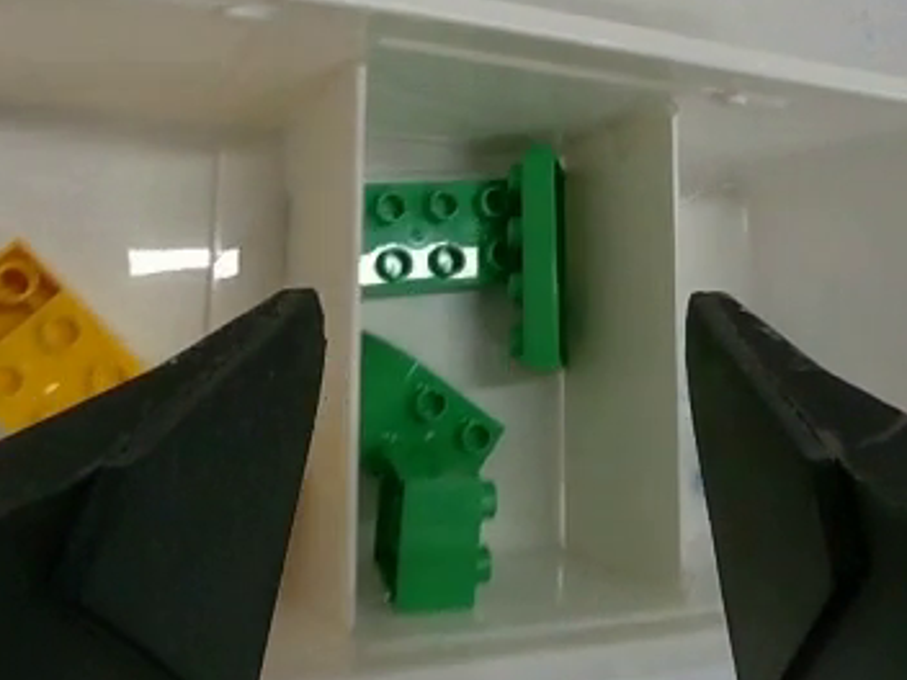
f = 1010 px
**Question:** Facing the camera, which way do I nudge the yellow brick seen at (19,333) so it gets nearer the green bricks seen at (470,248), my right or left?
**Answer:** left

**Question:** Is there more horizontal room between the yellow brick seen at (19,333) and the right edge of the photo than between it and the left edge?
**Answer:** yes

